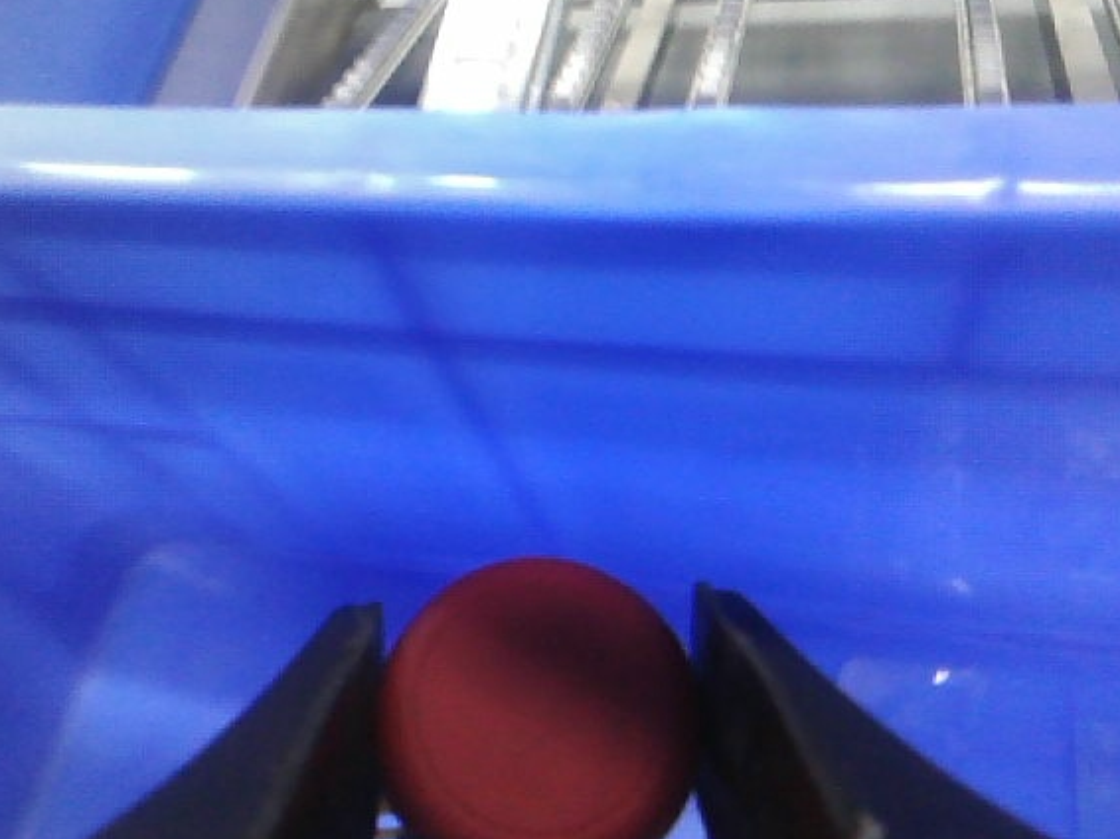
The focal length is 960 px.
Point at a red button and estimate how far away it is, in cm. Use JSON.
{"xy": [540, 699], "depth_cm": 10.4}
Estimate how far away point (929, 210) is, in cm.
9.1
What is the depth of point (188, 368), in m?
0.148
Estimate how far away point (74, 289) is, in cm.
13.2
